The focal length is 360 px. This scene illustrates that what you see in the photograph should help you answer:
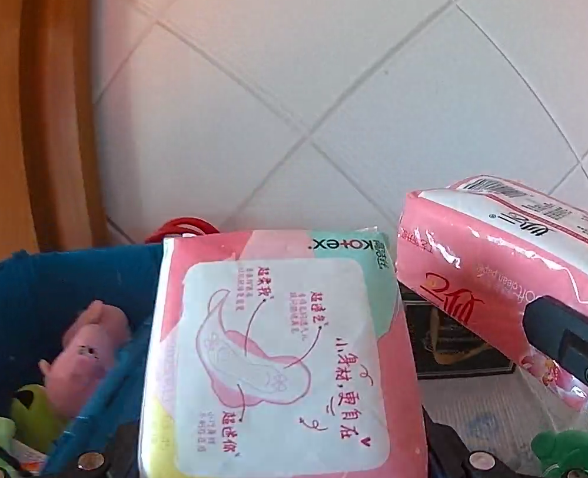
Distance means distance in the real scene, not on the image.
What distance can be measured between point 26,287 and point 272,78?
56.8 cm

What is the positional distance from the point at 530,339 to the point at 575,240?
4.8 cm

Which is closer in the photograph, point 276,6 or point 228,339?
point 228,339

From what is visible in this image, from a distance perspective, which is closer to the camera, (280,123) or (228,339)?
(228,339)

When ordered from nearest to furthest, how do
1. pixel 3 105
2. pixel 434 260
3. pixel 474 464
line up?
pixel 474 464, pixel 434 260, pixel 3 105

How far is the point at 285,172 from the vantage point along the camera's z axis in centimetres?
66.9

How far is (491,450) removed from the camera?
0.421m

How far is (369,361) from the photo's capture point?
8.6 centimetres

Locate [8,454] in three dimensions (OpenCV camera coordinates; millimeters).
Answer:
(-237, 165, 188)

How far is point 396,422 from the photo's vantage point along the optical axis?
0.076m

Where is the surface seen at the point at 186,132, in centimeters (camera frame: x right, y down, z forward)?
(-20.4, -21.2, 66.6)

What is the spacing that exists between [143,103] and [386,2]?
1.672 feet

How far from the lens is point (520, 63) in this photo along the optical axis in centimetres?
55.5

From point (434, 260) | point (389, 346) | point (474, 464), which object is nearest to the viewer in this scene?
point (474, 464)

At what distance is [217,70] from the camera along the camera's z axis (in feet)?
2.063

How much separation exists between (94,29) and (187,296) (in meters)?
0.821

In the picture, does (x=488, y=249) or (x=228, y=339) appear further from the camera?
(x=488, y=249)

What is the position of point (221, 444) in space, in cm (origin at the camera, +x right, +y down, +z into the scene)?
(-1.7, 4.6, 7.1)

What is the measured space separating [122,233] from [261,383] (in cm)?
74.9

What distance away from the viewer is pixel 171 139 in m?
0.671

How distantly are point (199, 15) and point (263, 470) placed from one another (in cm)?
75.0

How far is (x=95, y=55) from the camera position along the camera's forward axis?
63.1 cm

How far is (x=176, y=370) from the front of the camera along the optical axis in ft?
0.273
